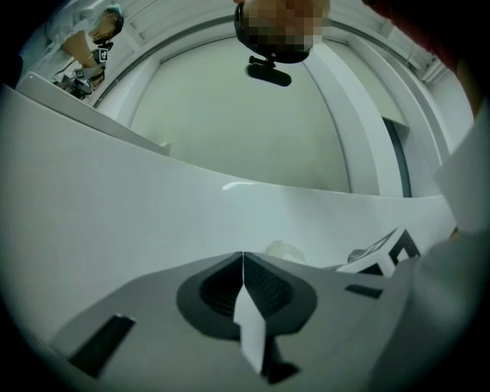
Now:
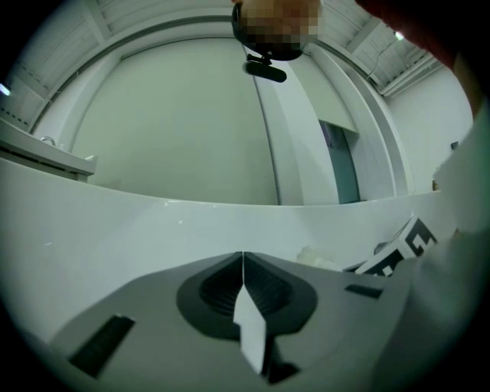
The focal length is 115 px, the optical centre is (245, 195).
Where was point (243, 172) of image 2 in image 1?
[318, 166]
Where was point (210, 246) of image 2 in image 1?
[315, 236]
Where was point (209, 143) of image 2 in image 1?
[283, 137]
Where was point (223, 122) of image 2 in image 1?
[293, 117]
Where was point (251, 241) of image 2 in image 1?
[349, 231]
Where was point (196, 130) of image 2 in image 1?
[268, 124]
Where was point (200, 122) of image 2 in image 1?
[271, 116]
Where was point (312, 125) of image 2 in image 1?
[378, 122]
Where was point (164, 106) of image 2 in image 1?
[228, 101]
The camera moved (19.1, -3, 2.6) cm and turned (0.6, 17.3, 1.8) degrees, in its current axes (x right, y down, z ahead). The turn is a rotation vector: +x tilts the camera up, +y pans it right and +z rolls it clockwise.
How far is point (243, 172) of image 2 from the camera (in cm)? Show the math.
Match in image 1: (318, 166)
Lens distortion: too large to triangulate
Estimated depth: about 54.2 cm
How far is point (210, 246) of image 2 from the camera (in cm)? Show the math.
Match in image 1: (315, 236)
Lens distortion: too large to triangulate
Estimated depth: about 28.4 cm
